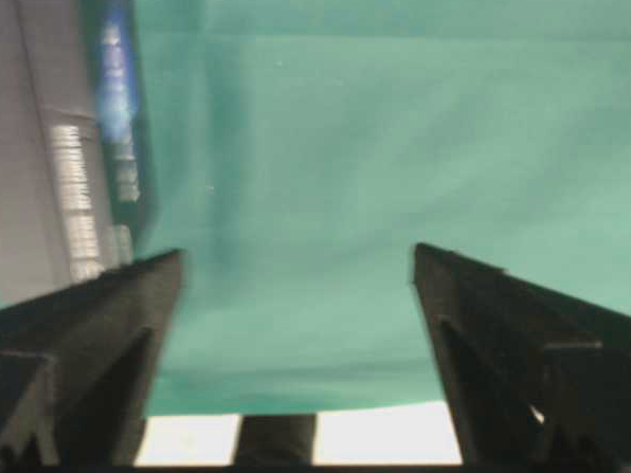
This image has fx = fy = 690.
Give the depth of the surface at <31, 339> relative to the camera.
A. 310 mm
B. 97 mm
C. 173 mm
B.
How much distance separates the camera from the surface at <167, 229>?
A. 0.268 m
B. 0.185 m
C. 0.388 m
C.
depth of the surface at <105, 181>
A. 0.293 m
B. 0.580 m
A.
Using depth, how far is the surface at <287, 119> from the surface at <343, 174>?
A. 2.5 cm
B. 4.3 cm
B.
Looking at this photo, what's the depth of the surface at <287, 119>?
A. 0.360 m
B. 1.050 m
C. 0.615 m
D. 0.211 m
A.
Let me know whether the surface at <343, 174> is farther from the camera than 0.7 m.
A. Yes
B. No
B.
